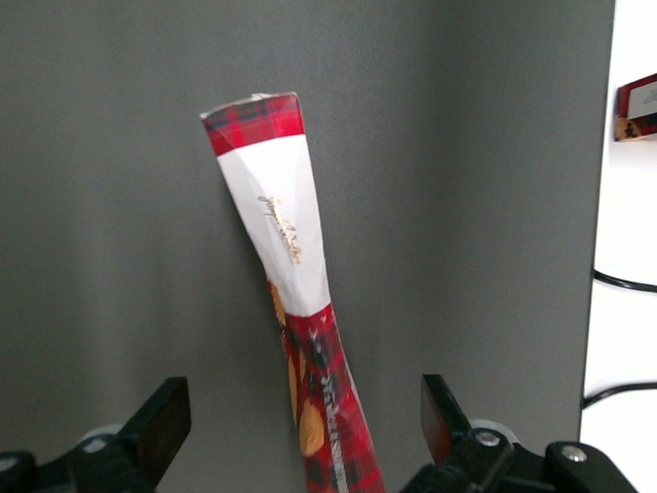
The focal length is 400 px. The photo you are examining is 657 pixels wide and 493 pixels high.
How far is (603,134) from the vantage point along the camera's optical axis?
28.2 centimetres

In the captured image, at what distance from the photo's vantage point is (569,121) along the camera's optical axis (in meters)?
0.279

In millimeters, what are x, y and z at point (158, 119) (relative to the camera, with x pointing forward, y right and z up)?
(258, -113, 86)

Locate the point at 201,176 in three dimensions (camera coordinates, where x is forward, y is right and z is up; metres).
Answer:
(0.264, -0.086, 0.050)

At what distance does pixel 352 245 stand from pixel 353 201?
0.100 feet

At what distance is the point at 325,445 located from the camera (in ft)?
0.577

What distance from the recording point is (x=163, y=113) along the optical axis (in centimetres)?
25.7

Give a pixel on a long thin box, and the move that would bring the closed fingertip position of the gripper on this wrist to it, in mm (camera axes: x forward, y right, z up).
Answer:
(282,227), offset (-3, -8, 62)

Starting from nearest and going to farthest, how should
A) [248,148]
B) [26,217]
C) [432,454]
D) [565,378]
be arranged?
[432,454], [248,148], [26,217], [565,378]

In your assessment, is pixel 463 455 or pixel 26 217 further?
pixel 26 217

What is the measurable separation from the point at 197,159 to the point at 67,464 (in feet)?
0.662

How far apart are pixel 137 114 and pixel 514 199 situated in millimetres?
263

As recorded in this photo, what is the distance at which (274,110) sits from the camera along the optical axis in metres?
0.162

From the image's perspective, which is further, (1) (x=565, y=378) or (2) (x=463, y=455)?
(1) (x=565, y=378)

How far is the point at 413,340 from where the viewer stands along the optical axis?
28.9cm

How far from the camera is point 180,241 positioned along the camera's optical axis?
26.8 centimetres

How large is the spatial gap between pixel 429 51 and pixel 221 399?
0.280 metres

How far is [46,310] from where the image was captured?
26.6 cm
